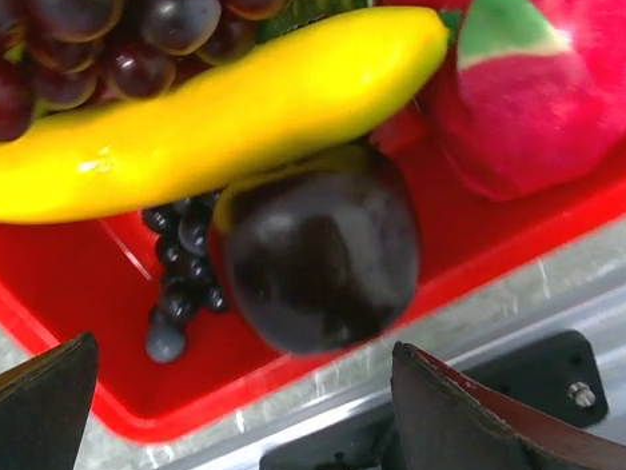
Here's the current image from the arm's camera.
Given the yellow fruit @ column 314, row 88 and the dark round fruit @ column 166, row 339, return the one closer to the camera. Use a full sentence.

Of the yellow fruit @ column 314, row 88 and the dark round fruit @ column 166, row 339, nearest the camera position is the yellow fruit.

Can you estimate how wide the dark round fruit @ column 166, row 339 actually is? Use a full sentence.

The breadth of the dark round fruit @ column 166, row 339 is about 1.7 centimetres.

